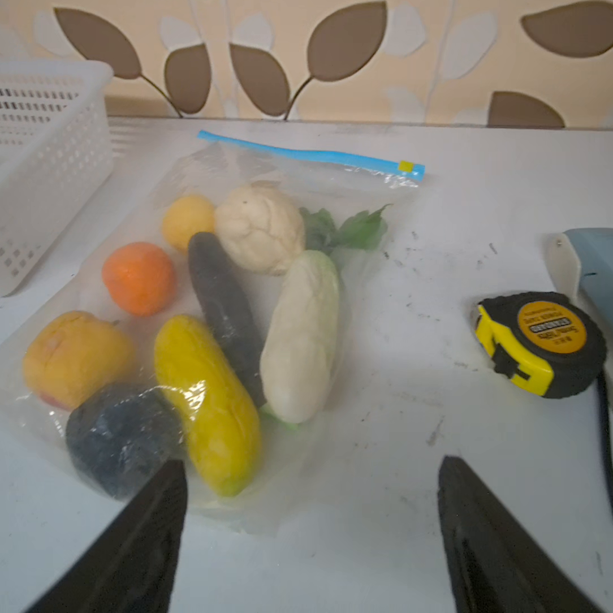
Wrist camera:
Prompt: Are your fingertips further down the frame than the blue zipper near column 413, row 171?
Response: Yes.

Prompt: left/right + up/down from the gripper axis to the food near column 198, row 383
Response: The in-plane displacement from the gripper axis to the food near column 198, row 383 amounts to 2.7 inches left and 3.2 inches down.

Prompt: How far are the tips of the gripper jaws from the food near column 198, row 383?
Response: The gap between the jaw tips and the food near column 198, row 383 is about 6.2 inches.

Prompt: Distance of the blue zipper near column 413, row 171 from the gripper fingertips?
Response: The separation between the fingertips and the blue zipper near column 413, row 171 measures 12.8 inches.

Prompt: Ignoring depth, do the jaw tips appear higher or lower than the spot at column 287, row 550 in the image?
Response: The jaw tips are higher in the image.

